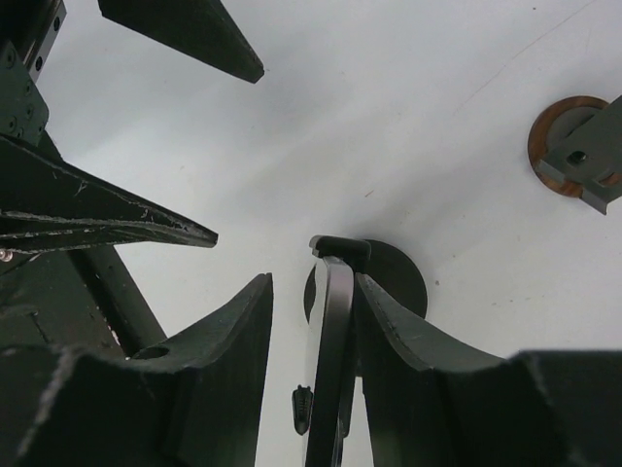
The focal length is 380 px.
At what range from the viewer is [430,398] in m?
0.052

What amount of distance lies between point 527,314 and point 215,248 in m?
0.301

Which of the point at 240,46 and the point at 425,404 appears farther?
the point at 240,46

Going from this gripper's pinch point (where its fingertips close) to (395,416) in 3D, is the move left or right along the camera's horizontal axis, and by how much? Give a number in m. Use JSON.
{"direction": "right", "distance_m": 0.017}

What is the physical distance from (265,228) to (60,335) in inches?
8.82

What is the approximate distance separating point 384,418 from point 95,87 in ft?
1.338

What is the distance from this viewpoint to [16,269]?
0.363 m

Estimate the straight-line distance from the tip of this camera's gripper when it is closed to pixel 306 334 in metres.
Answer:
0.225

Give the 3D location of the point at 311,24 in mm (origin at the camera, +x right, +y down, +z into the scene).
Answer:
(-4, -201, 360)

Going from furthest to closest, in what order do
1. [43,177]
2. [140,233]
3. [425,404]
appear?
[140,233] → [43,177] → [425,404]

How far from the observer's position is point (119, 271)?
0.370 m

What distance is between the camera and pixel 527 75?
1.161ft

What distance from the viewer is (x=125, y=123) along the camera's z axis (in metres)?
0.365

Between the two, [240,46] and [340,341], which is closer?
[340,341]

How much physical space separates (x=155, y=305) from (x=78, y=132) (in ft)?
0.603

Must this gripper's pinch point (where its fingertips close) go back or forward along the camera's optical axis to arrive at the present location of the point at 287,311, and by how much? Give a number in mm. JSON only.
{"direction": "forward", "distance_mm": 211}

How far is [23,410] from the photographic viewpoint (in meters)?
0.031

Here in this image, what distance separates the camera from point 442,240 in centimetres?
35.6

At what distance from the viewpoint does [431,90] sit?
0.356 metres

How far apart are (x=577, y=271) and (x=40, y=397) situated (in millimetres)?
419

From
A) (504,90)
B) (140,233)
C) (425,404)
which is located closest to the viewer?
(425,404)

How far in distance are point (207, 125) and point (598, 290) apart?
40.0 centimetres

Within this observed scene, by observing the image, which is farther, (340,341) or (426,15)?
(426,15)

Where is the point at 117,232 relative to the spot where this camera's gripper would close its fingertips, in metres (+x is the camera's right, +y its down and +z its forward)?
(-0.078, -0.019, 0.001)

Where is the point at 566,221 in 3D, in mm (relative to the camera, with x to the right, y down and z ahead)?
(235, -14, 353)

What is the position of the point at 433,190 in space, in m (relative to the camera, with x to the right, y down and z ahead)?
(0.111, -0.043, 0.356)

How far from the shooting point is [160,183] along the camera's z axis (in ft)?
1.195
